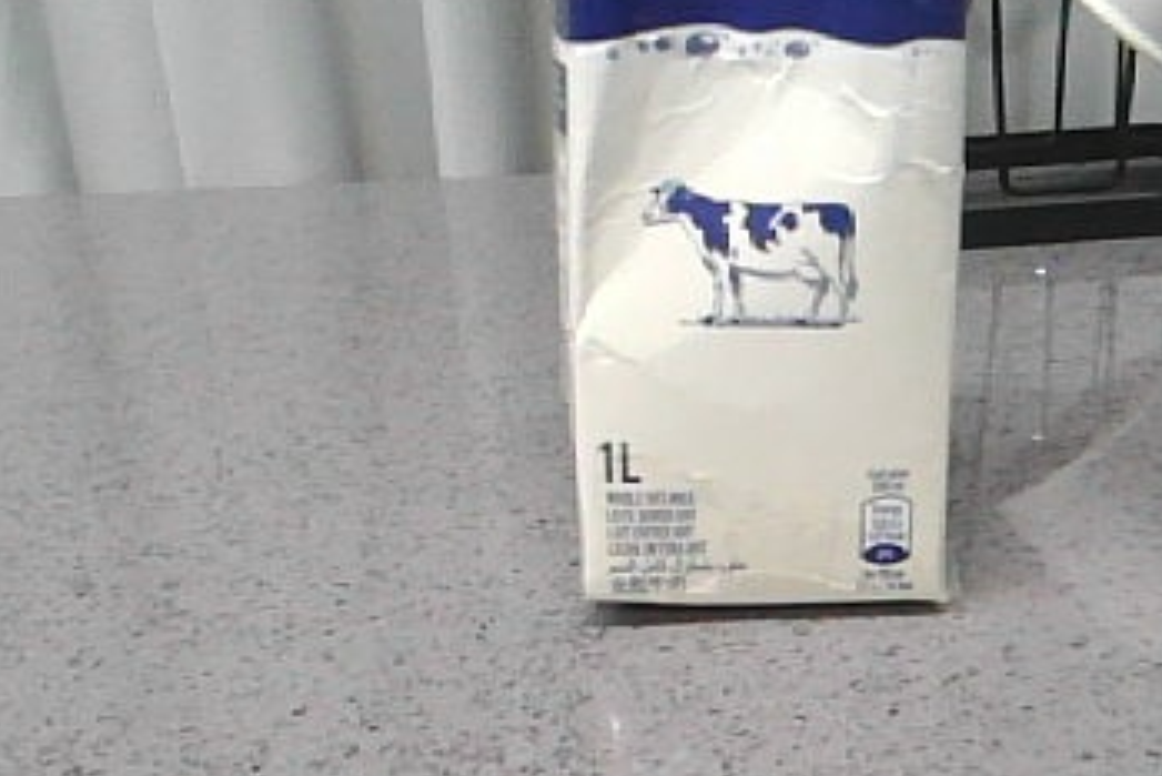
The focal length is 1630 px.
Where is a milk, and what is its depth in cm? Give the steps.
Location: (760, 338)
Opposite edges: (561, 239), (960, 239)
Size in pixels = 960 - 561 = 399 px
True size ≈ 7.3 cm
Depth = focal length · true size / size in pixels = 1630 · 7.3 / 399 = 29.8 cm
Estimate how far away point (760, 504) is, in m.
0.318
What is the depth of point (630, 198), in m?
0.296
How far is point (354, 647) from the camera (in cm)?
33.3
